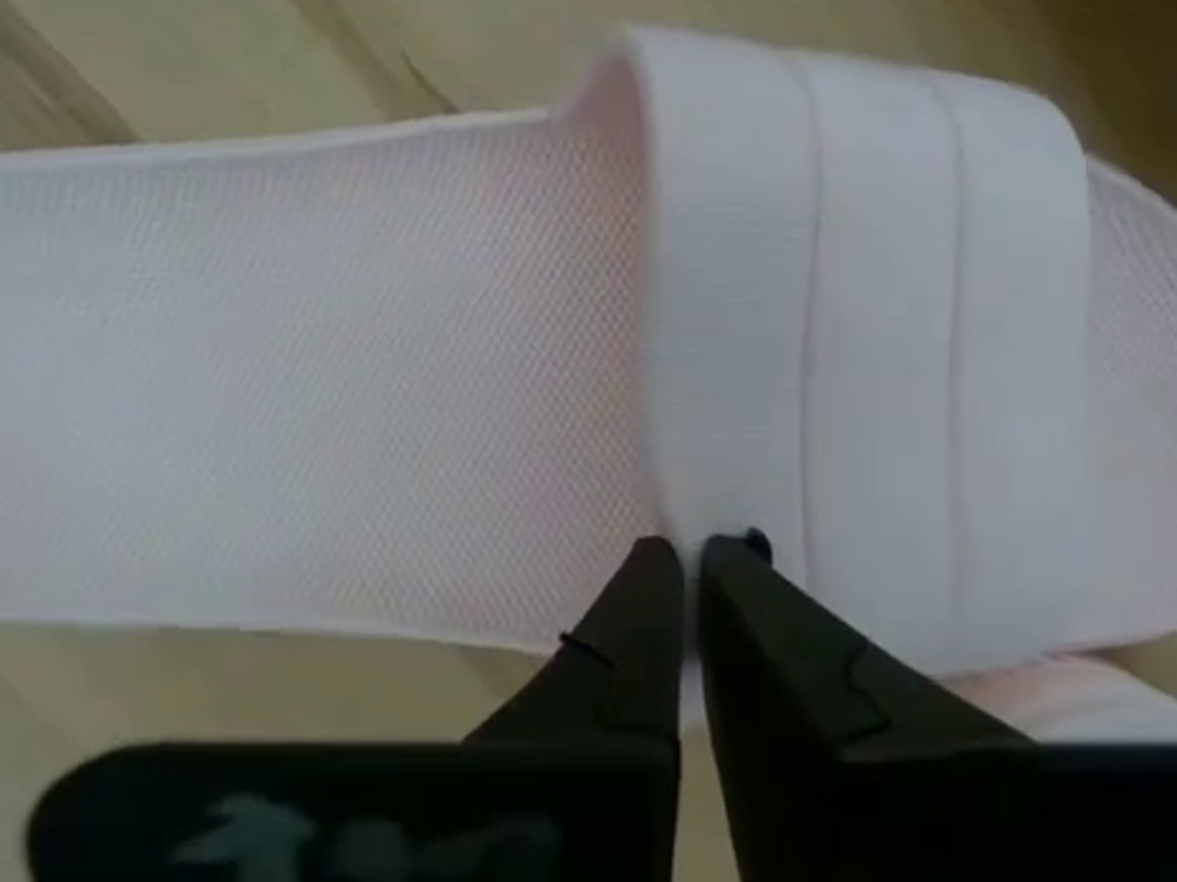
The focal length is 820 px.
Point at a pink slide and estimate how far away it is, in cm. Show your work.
Location: (314, 380)
Edge pixels: (532, 650), (563, 105)
Size in the image = sqrt((563 - 532)^2 + (650 - 105)^2) = 546 px
Physical size: about 8.8 cm
Distance = focal length * physical size / size in the image = 820 * 8.8 / 546 = 13.2 cm
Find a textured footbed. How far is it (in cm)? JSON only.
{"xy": [218, 380], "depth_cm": 13.2}
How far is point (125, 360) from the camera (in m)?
0.131
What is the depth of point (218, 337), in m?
0.132
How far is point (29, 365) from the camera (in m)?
0.129
